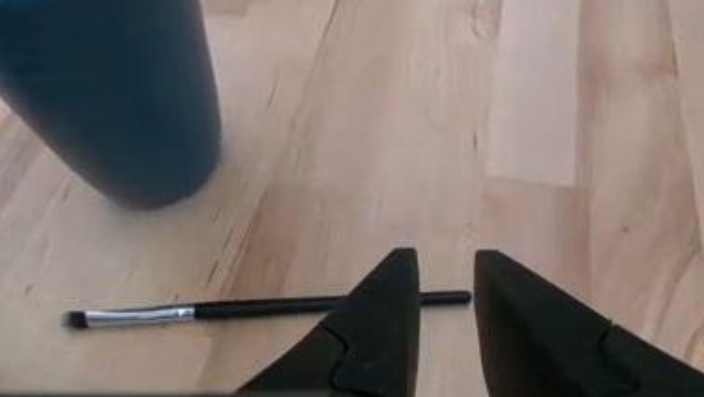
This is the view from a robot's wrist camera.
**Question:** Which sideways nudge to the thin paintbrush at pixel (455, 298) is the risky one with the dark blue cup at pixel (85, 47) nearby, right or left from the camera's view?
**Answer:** left

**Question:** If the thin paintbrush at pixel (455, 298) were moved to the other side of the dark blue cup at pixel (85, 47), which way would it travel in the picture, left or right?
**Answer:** left

